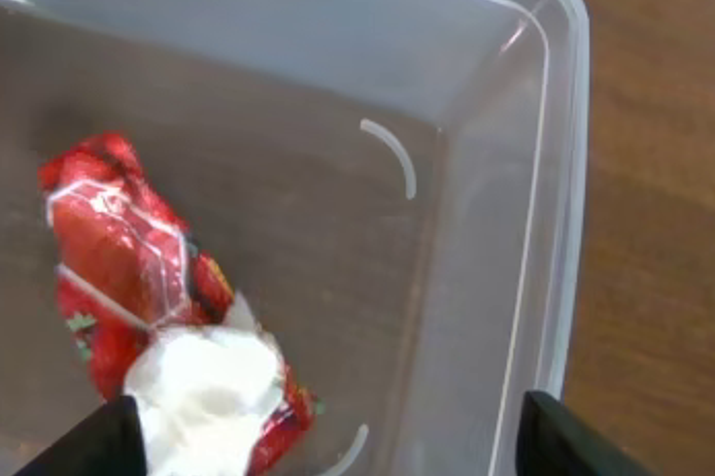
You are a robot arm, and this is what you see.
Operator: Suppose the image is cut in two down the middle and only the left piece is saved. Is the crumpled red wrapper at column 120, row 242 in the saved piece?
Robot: Yes
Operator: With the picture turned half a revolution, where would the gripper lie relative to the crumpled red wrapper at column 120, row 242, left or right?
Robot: Left
